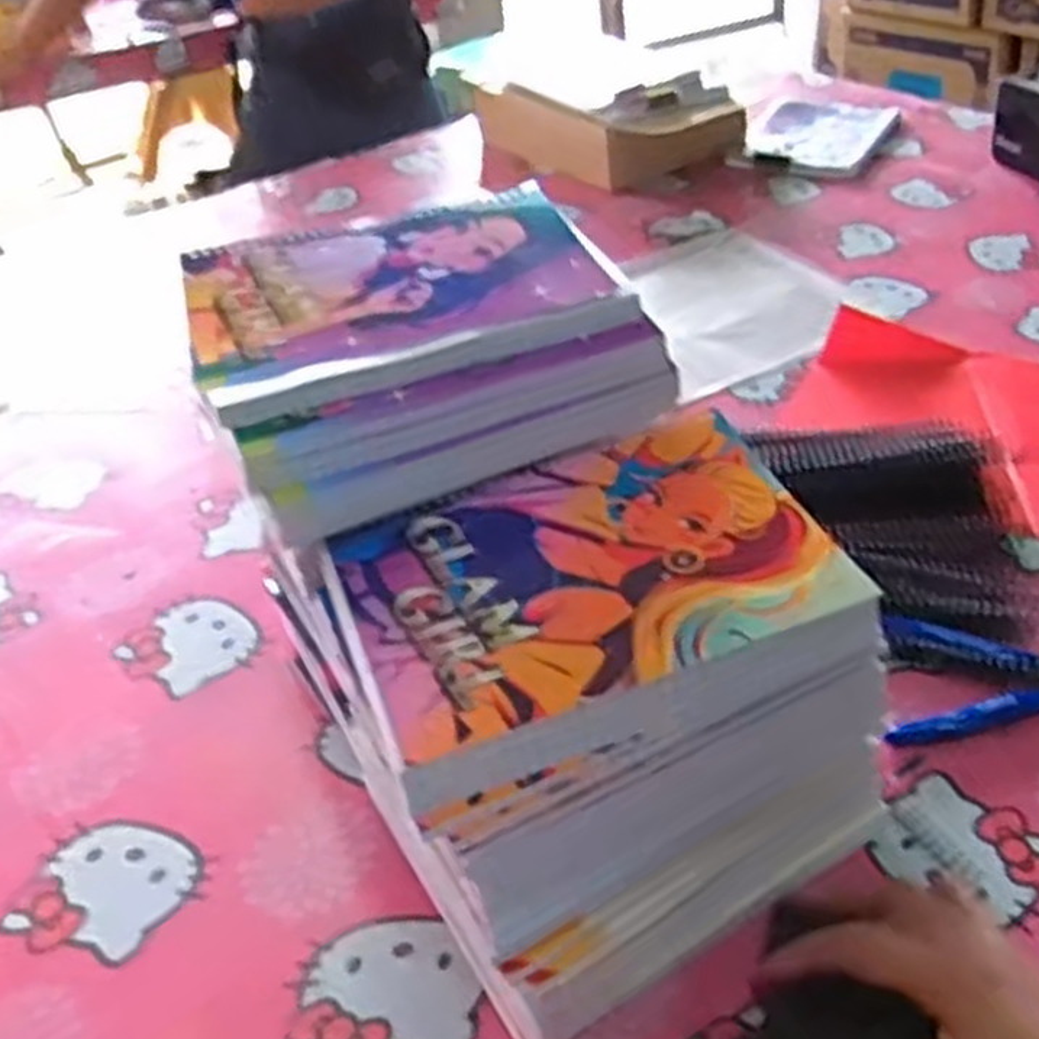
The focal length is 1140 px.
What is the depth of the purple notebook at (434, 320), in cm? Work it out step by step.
Endpoints: (191, 372), (620, 272)
Actual size ~ 22.4 cm
Apparent size = sqrt((620 - 191)**2 + (372 - 272)**2) = 441 px
Distance = focal length * actual size / apparent size = 1140 * 22.4 / 441 = 57.9 cm
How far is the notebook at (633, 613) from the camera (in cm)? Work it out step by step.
Endpoints: (364, 701), (823, 529)
Actual size ~ 21.1 cm
Apparent size = sqrt((823 - 364)**2 + (701 - 529)**2) = 490 px
Distance = focal length * actual size / apparent size = 1140 * 21.1 / 490 = 49.1 cm
